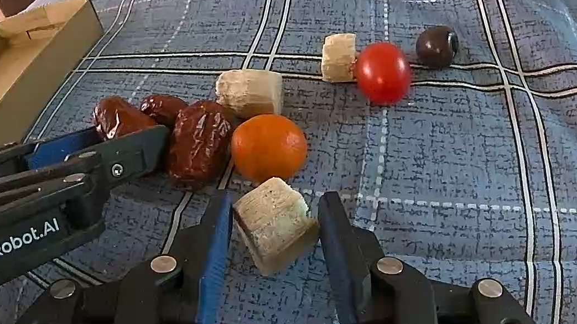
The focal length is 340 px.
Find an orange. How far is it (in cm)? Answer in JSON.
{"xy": [269, 145], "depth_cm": 13.6}
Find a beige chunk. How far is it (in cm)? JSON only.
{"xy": [275, 225], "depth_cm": 10.7}
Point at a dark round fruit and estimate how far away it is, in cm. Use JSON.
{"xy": [438, 43], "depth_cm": 16.7}
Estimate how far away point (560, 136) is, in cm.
12.6
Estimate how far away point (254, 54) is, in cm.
21.1
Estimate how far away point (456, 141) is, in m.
0.143
